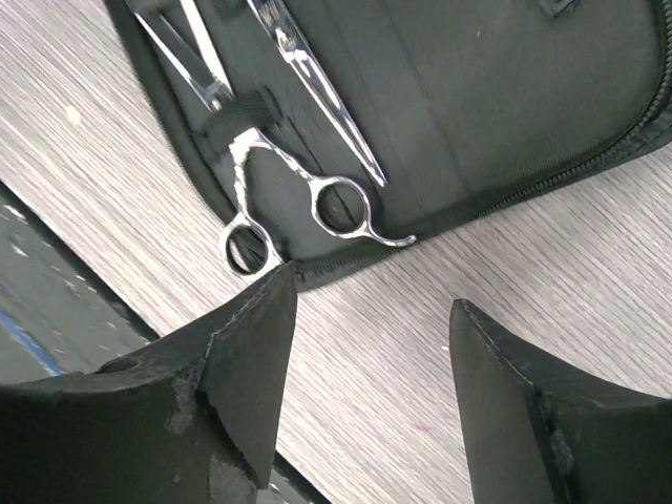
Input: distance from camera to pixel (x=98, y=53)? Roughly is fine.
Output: 23 centimeters.
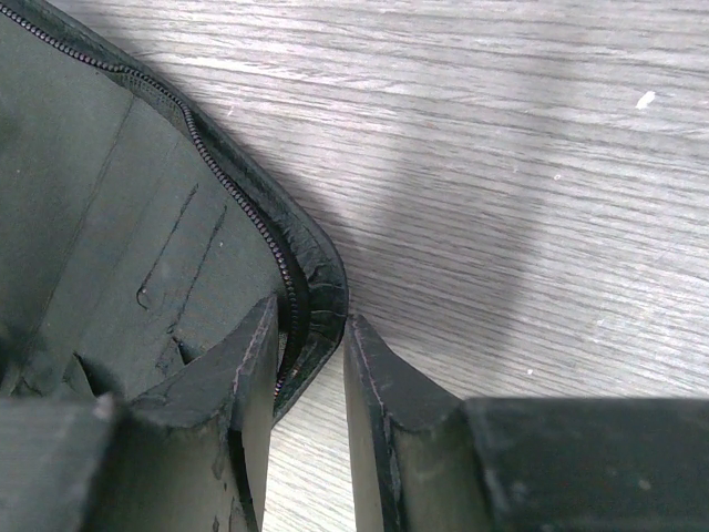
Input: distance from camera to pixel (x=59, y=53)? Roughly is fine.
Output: 17 centimeters.
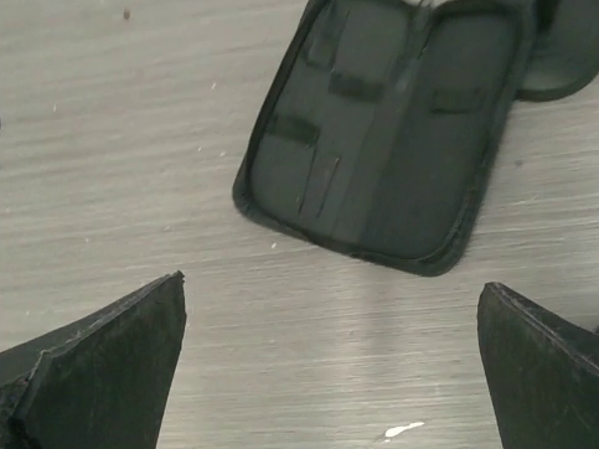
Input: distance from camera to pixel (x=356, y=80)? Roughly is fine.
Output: 43 centimeters.
